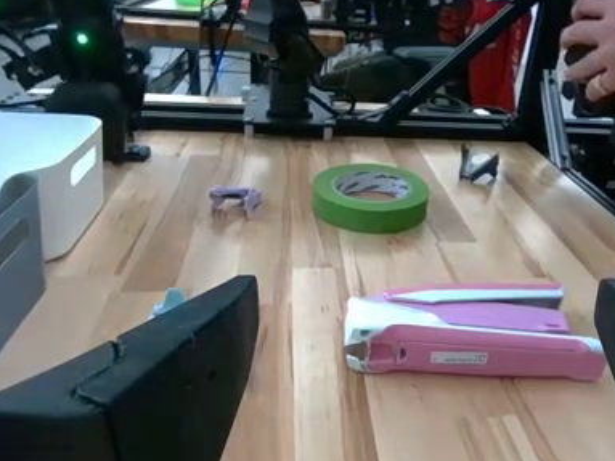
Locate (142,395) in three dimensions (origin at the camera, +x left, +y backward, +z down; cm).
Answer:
(2.0, -6.7, 2.0)

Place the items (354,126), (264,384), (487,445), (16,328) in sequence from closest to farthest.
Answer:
1. (487,445)
2. (264,384)
3. (16,328)
4. (354,126)

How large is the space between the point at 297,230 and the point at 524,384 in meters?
0.26

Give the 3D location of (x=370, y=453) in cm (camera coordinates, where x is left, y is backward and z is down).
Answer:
(-3.5, -28.5, 12.2)

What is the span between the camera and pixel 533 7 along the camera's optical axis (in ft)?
2.27

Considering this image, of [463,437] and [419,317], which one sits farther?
[419,317]

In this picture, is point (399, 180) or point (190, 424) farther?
point (399, 180)

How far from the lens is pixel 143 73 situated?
663mm

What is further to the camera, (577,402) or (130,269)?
(130,269)

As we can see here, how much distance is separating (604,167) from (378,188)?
47.6 centimetres

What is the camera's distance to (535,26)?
0.70 metres

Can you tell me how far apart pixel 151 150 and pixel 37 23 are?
0.618 feet

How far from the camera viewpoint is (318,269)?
1.466 ft

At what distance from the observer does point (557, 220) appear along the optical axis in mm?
537

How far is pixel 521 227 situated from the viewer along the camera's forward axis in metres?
0.52

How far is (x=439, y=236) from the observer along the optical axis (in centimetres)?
50.0

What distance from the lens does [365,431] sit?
0.30 m

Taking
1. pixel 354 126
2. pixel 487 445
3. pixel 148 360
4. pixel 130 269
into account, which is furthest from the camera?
pixel 354 126

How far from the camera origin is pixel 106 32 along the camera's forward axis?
563 millimetres

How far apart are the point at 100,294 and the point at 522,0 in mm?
637

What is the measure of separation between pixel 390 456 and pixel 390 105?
579 mm

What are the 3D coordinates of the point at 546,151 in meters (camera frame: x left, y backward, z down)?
(-0.357, -0.733, -0.118)

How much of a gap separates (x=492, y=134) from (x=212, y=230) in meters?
0.48
